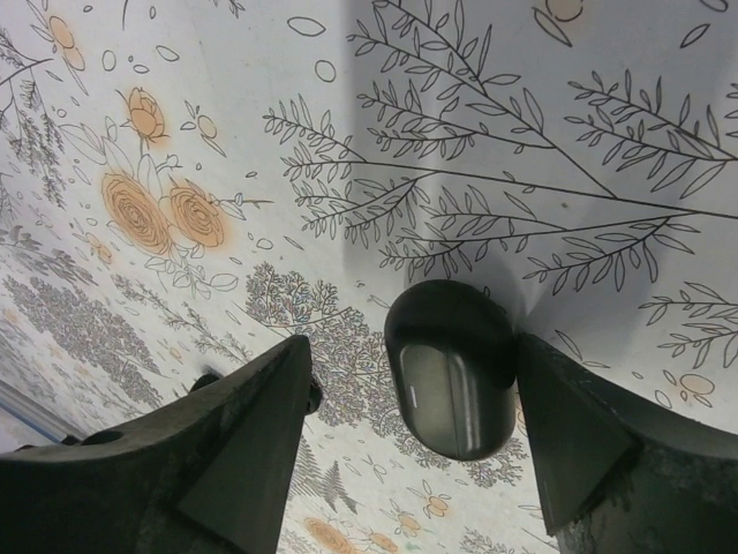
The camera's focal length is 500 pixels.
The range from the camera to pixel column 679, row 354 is 12.1 centimetres.
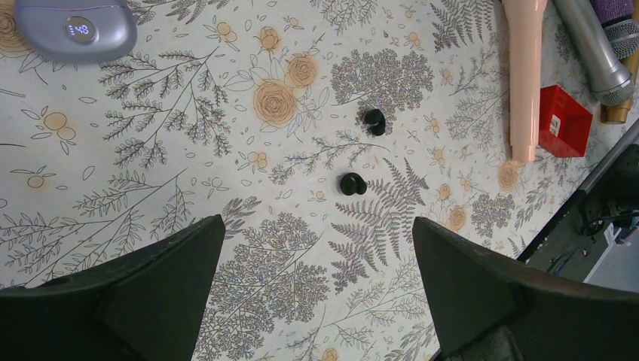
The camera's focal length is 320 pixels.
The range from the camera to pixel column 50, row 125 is 21.6 centimetres.
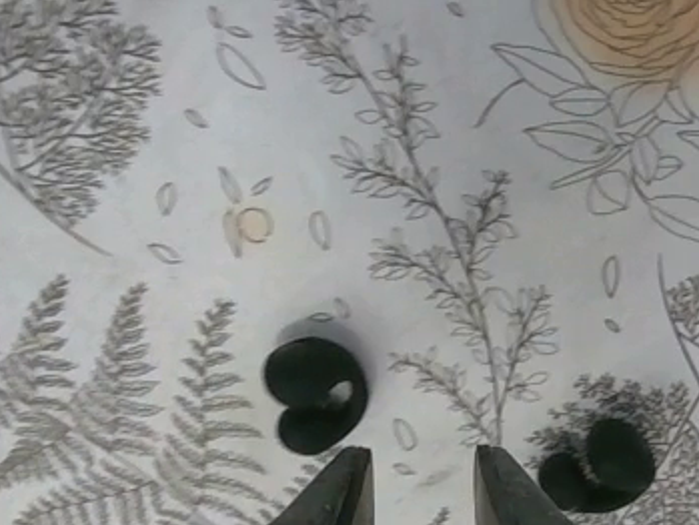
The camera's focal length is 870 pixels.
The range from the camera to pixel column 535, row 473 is 19.8 centimetres.
